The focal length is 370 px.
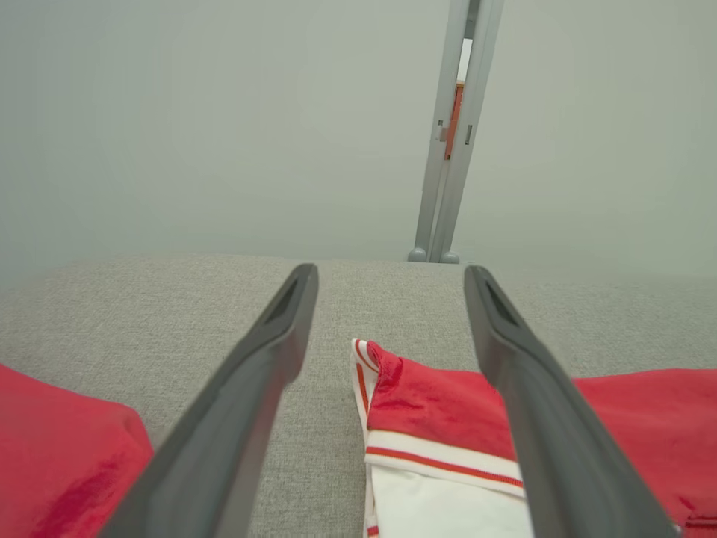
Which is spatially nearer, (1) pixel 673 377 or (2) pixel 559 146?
(1) pixel 673 377

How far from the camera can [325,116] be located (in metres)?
0.64

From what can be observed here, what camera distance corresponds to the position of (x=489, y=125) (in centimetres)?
65.1

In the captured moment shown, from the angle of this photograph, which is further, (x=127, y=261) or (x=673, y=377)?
(x=127, y=261)

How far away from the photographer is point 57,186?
2.221ft

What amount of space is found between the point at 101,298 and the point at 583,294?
502mm

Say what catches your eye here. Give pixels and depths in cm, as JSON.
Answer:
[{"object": "garment", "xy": [685, 433], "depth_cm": 21.8}]

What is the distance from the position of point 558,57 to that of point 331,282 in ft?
1.87

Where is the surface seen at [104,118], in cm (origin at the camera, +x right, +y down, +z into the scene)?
(-43.0, -25.6, 62.4)

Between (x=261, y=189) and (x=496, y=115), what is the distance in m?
0.46

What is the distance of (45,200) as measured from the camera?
2.258 feet

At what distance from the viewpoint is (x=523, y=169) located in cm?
69.3

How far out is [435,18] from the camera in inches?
22.63

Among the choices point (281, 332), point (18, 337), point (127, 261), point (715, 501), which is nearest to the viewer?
point (281, 332)

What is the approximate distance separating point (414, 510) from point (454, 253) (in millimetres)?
644

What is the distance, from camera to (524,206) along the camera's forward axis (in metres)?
0.73

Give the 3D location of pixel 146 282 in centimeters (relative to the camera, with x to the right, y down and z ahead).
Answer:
(-21.3, 1.4, 37.7)

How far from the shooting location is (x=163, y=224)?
0.72 m
